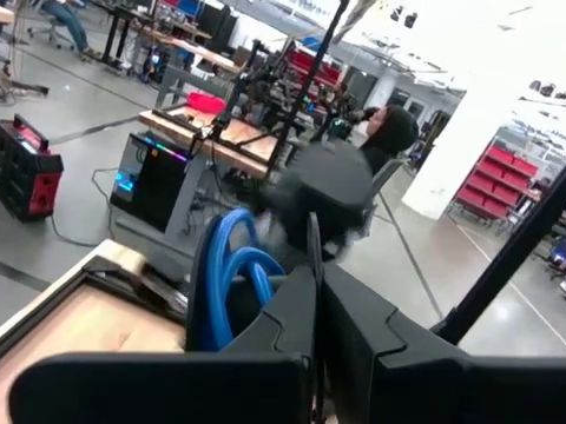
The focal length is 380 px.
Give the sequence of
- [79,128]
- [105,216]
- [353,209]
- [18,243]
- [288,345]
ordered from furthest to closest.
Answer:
[79,128] > [105,216] > [18,243] > [353,209] > [288,345]

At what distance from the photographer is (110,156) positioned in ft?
10.890

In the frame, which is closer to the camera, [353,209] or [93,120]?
[353,209]

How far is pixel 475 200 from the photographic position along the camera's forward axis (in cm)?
560.1

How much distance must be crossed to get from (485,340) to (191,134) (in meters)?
2.906

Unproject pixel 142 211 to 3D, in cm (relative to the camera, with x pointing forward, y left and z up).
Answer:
(266.5, 98.8, 0.4)

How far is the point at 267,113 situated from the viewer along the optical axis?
127.73 inches

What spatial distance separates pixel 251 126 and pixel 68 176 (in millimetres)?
1377

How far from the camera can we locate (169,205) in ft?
8.519

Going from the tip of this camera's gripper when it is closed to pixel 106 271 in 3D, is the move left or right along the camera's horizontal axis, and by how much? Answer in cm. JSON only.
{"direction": "left", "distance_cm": 39.8}

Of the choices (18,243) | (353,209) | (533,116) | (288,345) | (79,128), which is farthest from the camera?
(533,116)

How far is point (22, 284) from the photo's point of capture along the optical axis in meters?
1.704

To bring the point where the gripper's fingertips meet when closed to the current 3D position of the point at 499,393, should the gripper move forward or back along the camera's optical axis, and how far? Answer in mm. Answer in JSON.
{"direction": "back", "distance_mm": 74}

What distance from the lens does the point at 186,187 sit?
2424 mm

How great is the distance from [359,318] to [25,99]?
4.401 metres

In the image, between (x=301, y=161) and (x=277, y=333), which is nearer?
(x=277, y=333)

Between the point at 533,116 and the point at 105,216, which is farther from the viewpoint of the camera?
the point at 533,116

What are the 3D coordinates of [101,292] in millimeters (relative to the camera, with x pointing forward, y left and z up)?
(803, 384, -172)

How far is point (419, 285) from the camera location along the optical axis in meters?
3.595

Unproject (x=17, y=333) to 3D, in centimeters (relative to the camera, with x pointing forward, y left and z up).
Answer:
(63.3, 44.9, -20.6)

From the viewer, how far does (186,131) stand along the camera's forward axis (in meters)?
2.233

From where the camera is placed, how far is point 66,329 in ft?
2.254

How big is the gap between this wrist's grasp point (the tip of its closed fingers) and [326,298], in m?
0.021

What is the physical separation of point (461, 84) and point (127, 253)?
5.285 metres

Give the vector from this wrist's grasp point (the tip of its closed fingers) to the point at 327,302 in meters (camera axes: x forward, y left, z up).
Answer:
(-0.021, -0.001, -0.001)

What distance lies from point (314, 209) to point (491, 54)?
562.1 cm

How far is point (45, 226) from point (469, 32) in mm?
5186
